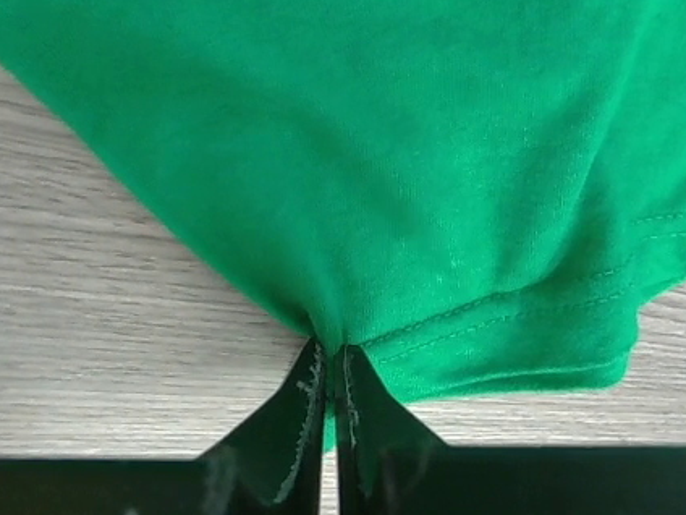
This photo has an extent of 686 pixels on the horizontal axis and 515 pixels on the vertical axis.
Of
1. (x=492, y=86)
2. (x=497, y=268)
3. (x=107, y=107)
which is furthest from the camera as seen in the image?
(x=497, y=268)

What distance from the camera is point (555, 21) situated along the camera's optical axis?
0.403 feet

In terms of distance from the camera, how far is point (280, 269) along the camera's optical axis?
13.3 centimetres

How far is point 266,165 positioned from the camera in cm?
12.1

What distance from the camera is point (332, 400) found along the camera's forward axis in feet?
0.439

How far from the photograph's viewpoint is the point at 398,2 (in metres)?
0.113

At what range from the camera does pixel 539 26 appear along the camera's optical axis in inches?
4.82

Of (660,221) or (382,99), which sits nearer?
(382,99)

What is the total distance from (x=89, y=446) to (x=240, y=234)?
66mm

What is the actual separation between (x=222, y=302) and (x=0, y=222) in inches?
1.76

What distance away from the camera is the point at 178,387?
14.5 centimetres

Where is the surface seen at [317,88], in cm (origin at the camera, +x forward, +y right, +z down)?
(11.7, -0.5, -3.1)

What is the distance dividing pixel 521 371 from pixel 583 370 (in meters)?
0.019

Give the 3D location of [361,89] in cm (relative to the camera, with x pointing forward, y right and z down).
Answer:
(12.0, 0.3, -3.1)

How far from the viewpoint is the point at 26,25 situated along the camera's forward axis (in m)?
0.097

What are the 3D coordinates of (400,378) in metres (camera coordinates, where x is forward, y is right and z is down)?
(0.161, 0.015, 0.031)

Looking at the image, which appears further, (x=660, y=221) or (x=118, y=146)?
(x=660, y=221)

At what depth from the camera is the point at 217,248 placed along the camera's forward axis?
12.7cm

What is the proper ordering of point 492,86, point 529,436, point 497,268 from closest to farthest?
1. point 492,86
2. point 497,268
3. point 529,436

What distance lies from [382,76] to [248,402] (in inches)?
3.26

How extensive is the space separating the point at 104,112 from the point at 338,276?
58 mm

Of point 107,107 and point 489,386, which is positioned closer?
point 107,107

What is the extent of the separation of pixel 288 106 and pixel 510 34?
4.5 cm
